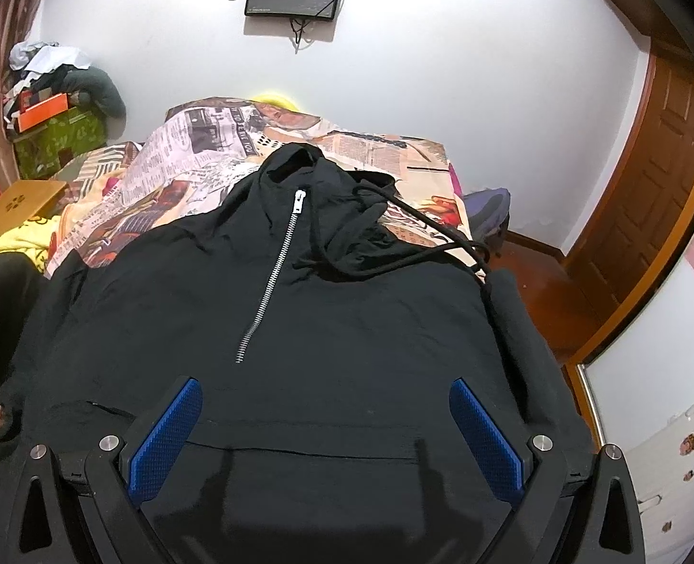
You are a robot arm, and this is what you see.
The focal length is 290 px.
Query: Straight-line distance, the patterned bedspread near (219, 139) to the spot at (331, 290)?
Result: 19.1 inches
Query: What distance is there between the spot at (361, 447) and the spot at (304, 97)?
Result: 56.9 inches
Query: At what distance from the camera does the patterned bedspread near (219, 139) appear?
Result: 20.9 inches
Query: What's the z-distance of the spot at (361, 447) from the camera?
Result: 5.6 inches
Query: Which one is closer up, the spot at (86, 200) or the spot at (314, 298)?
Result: the spot at (314, 298)
